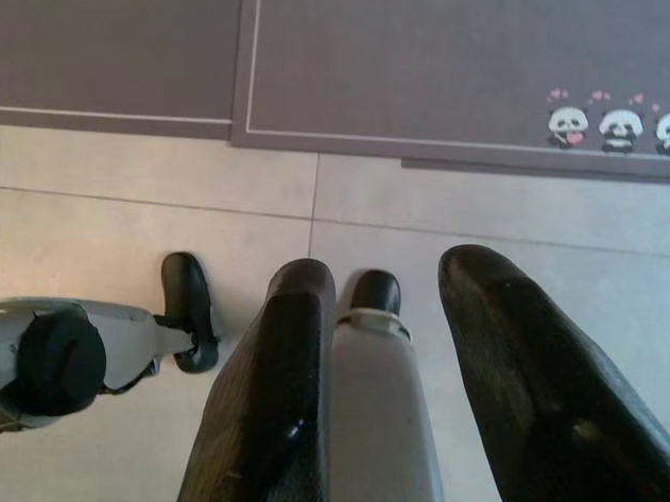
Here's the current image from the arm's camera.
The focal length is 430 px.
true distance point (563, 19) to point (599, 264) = 34 cm.
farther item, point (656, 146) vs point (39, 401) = Point (656, 146).
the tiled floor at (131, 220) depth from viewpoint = 69 cm.
